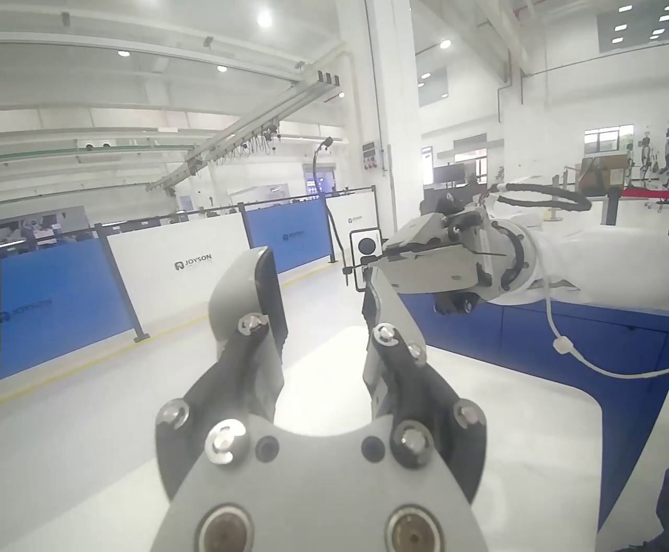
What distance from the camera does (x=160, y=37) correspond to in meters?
3.235

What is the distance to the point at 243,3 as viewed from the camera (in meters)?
3.357

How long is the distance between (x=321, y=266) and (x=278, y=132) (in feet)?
10.772

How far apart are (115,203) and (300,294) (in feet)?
14.091

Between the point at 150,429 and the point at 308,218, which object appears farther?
the point at 308,218

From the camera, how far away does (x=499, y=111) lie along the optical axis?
5848 millimetres

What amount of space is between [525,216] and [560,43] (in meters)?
8.346

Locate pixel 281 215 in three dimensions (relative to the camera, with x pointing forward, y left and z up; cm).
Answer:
(355.2, 61.2, 85.8)

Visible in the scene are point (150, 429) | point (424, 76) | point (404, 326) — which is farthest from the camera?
point (424, 76)

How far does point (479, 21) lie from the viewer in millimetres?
5132

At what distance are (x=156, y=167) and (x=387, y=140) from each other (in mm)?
4602

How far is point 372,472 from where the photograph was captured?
0.053 m

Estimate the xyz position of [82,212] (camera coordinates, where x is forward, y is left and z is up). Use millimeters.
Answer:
(4015, 4133, 1071)

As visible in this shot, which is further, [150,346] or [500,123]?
[500,123]

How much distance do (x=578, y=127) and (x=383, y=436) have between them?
25.784 ft

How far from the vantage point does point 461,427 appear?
0.066m

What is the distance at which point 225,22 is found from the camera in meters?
3.525

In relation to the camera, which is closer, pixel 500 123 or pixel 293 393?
pixel 293 393

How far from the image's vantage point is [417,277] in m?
0.148

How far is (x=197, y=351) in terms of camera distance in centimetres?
215.6

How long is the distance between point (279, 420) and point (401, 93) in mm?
5301

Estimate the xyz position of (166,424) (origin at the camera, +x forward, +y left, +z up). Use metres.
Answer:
(0.066, 0.043, -0.041)

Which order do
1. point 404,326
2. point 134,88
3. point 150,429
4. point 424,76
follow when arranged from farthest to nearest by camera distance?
point 424,76 > point 134,88 > point 150,429 > point 404,326
